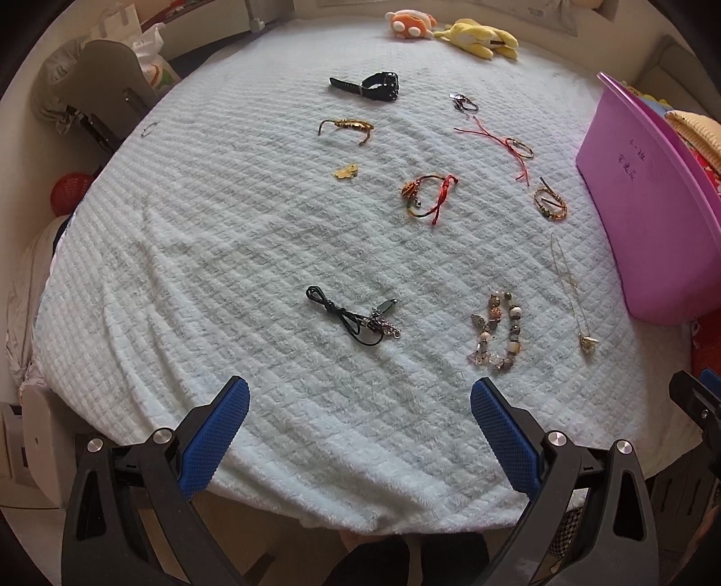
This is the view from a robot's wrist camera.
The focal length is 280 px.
From this vantage point, how far off is the point at [366, 494], in centimetres? Just the number.
18.2
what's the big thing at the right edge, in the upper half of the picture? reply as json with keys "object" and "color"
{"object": "plastic bin", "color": "purple"}
Depth estimate for the bed at pixel [216, 235], please. Give it in centimetres. Just the number.
27.7
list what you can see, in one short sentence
i can see several bracelets, a thin chain necklace, a black cord with charms, a black watch, two plush toys, a purple bin and a pale quilted cover.
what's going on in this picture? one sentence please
a gripper with blue pads is held over a bed with a pale quilted cover, where bracelets, necklaces and other small accessories are spread out near a purple bin and two plush toys.
